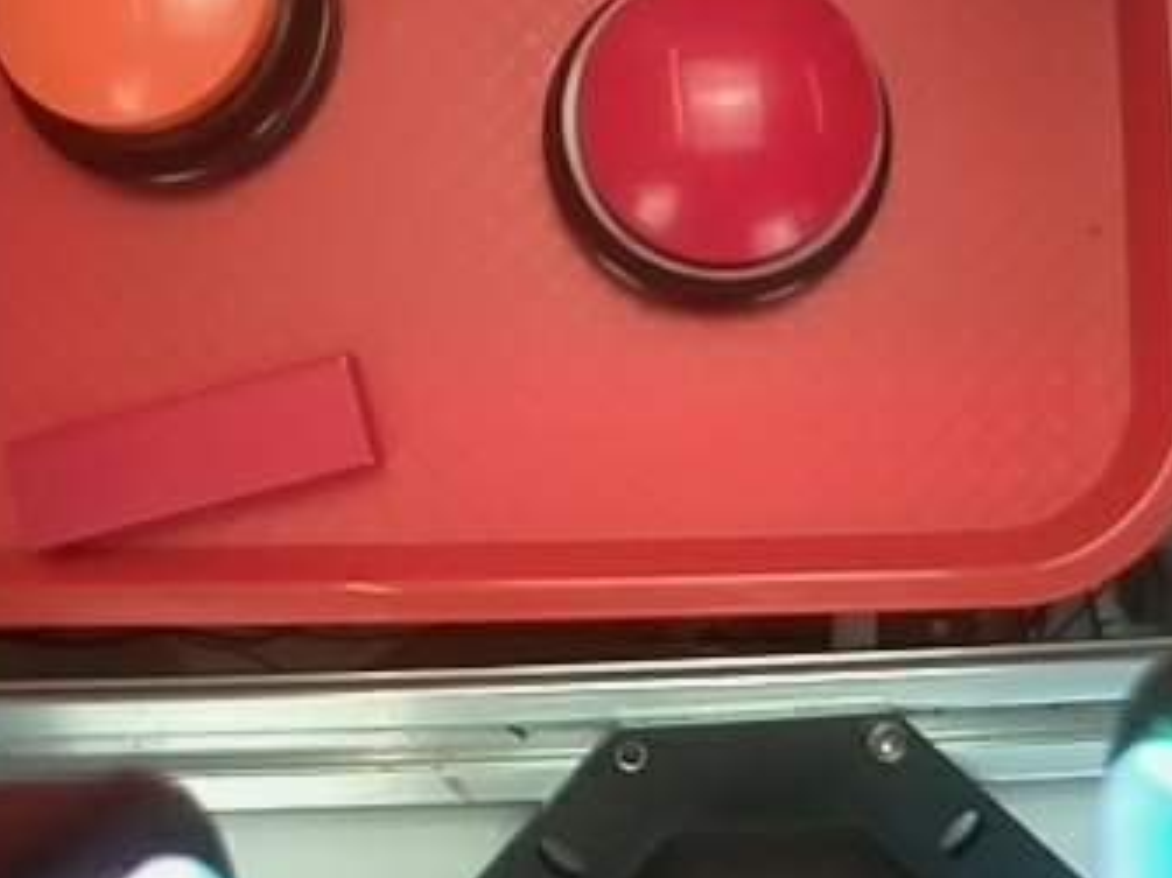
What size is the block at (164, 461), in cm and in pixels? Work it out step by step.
Actual size ≈ 9.0 cm
Opposite edges: (15, 500), (364, 410)
Apparent size = √((364 − 15)² + (500 − 410)²) = 360 px
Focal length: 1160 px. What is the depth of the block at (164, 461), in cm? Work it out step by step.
Distance from the camera = focal length × actual size ÷ apparent size = 1160 × 9.0 ÷ 360 = 29.0 cm
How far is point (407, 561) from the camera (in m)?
0.285
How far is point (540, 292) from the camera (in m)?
0.291
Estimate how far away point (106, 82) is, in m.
0.259
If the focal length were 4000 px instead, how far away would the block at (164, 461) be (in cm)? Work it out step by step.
Distance from the camera = focal length × actual size ÷ apparent size = 4000 × 9.0 ÷ 360 = 100.0 cm
